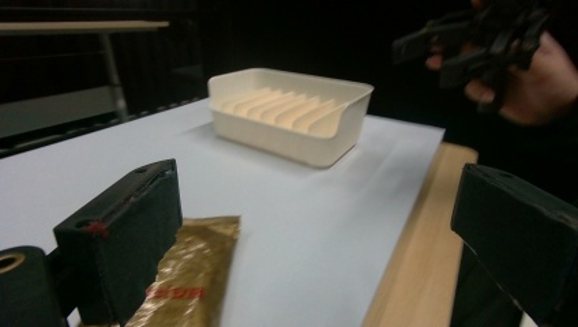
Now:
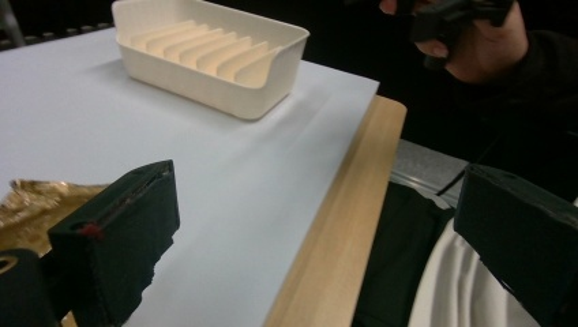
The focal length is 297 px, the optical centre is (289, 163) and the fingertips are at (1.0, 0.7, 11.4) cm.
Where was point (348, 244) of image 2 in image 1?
[429, 283]
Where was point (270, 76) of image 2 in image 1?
[340, 127]
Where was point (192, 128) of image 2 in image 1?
[270, 175]
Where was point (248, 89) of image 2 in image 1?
[320, 139]
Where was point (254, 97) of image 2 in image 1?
[325, 146]
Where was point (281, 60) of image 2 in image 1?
[349, 113]
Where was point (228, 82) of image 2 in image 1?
[302, 134]
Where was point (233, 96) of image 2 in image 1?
[307, 146]
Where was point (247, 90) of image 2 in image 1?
[319, 140]
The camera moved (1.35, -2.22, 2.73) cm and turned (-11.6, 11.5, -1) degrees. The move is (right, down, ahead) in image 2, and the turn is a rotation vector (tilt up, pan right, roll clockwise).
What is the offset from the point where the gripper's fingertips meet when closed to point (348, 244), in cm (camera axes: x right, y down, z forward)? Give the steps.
In image 1: (429, 283)
Lens distortion: small
With the camera's turn undone = (429, 283) rotated by (11.6, -11.5, 1) degrees = (355, 214)
Parallax in y = 214 − 244 = -30 px
Pixels from centre = 214 − 163 = 51 px
Depth = (focal length × move down − pixels from centre × move ahead) / parallax = (297 × (-2.22) − 51 × 2.73) / (-30) = (-659.34 − 139.23) / (-30) = -798.57 / (-30) = 26.6 cm
Right of the camera = (x − centre x) × depth / focal length = (348 − 289) × 26.6 / 297 = 5.3 cm
Down from the camera = (y − centre y) × depth / focal length = (244 − 163) × 26.6 / 297 = 7.3 cm
Offset = (right, down, depth) − fingertips = (5.3, 7.3, 26.6) − (1.0, 0.7, 11.4) = (4.3, 6.6, 15.2) cm
Is that point where the fingertips would close? no
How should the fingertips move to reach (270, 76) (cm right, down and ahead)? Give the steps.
In image 1: (340, 127)
Lens distortion: small
With the camera's turn undone = (340, 127) rotated by (11.6, -11.5, 1) degrees = (282, 65)
Parallax in x = 282 − 270 = 12 px
Pixels from centre = 282 − 289 = -7 px
Depth = (focal length × move right − pixels from centre × move ahead) / parallax = (297 × 1.35 − (-7) × 2.73) / 12 = (400.95 − (-19.11)) / 12 = 420.06 / 12 = 35.0 cm
Right of the camera = (x − centre x) × depth / focal length = (270 − 289) × 35.0 / 297 = -2.2 cm
Down from the camera = (y − centre y) × depth / focal length = (76 − 163) × 35.0 / 297 = -10.3 cm
Offset = (right, down, depth) − fingertips = (-2.2, -10.3, 35.0) − (1.0, 0.7, 11.4) = (-3.2, -11.0, 23.6) cm
Is that point where the fingertips would close? no
